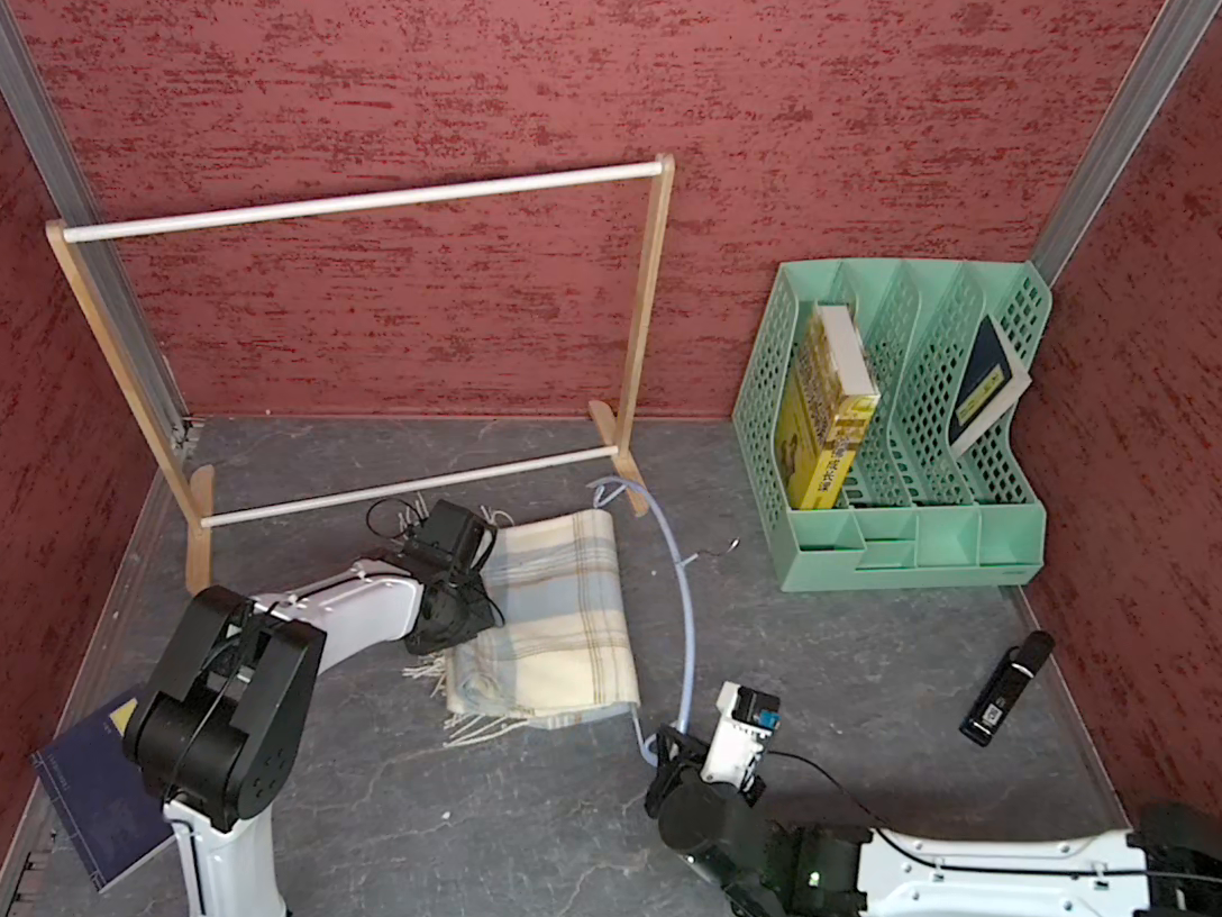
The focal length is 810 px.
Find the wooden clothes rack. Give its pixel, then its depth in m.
(204, 523), 1.087 m
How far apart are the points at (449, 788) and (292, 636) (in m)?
0.429
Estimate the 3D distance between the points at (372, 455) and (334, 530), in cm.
14.3
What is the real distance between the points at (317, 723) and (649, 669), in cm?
39.5
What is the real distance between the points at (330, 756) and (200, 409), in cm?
62.5
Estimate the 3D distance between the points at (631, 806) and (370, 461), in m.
0.603
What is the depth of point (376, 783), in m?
0.887
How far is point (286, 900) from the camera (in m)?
0.815
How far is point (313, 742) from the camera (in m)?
0.914
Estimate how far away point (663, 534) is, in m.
0.920
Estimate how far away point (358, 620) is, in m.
0.626
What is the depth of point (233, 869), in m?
0.567
